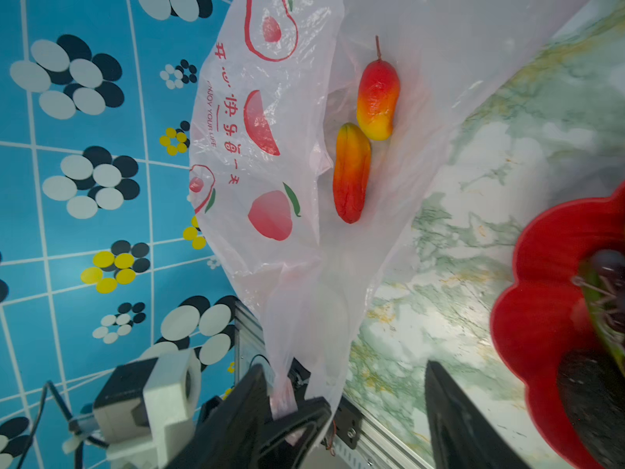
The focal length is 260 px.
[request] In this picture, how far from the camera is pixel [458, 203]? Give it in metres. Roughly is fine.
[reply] 0.28m
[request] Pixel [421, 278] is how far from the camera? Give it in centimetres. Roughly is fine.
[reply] 33cm
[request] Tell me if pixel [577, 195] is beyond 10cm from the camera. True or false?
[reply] true
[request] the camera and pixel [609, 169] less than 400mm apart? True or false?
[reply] true
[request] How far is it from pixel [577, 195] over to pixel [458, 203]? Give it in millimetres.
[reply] 103mm
